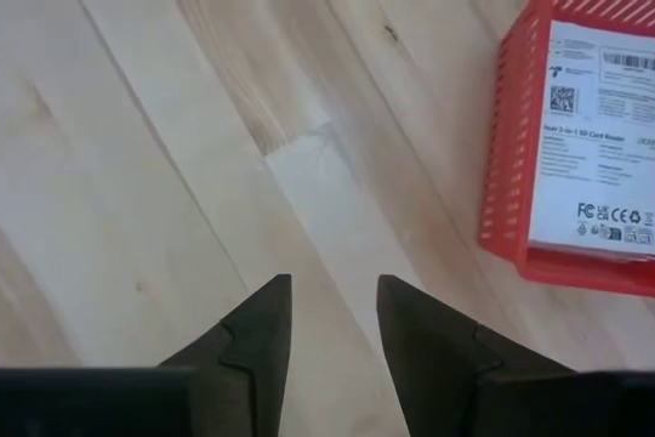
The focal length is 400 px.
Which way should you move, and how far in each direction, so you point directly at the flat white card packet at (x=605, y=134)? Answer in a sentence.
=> Jog 14.8 cm right and 2.7 cm up.
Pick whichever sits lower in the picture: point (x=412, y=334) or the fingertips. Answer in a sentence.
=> In the picture, point (x=412, y=334) appears lower than the fingertips.
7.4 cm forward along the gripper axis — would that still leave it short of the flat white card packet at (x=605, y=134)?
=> Yes.
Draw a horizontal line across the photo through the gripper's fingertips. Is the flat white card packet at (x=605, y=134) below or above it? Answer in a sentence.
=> In the photo, the flat white card packet at (x=605, y=134) is above the gripper's fingertips.
